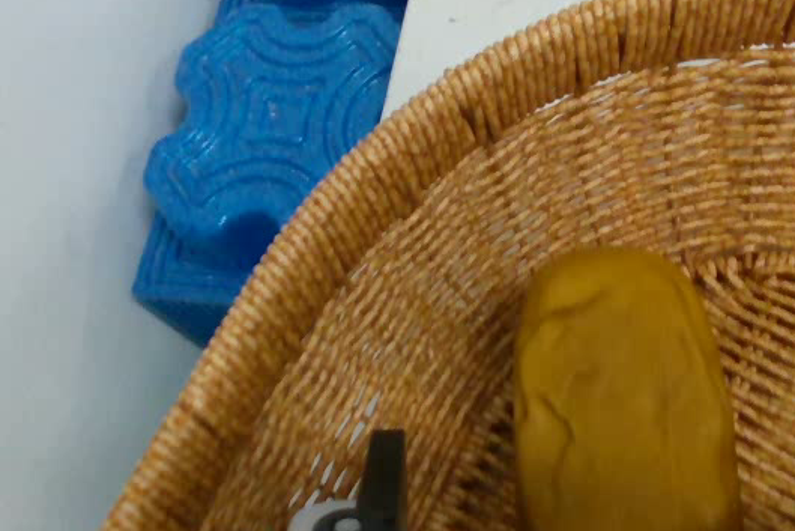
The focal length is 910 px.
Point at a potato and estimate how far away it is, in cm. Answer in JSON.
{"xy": [624, 418], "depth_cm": 19.6}
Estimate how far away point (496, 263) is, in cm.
25.4
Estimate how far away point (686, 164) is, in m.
0.250
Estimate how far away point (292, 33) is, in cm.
40.8
